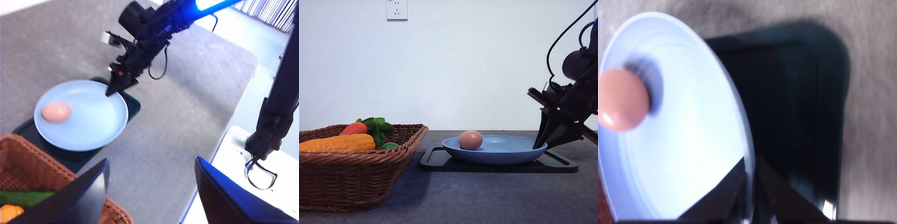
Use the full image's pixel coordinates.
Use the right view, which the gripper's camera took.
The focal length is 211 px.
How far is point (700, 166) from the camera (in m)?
0.159
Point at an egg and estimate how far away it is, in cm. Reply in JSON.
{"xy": [621, 106], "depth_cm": 16.3}
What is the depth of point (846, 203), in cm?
11.1
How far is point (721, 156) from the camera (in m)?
0.142
